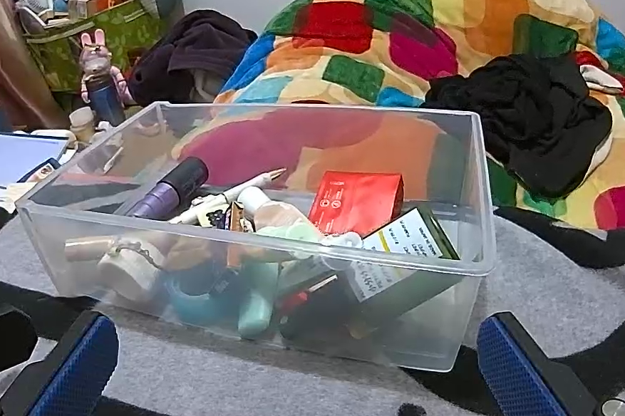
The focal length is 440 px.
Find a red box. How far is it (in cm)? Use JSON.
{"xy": [360, 203], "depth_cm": 28.0}
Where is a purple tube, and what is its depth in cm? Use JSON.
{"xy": [186, 177], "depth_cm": 34.0}
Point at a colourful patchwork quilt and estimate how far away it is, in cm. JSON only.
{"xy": [372, 39], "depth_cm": 77.2}
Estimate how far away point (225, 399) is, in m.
0.19
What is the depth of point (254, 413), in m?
0.18
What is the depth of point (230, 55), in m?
0.97
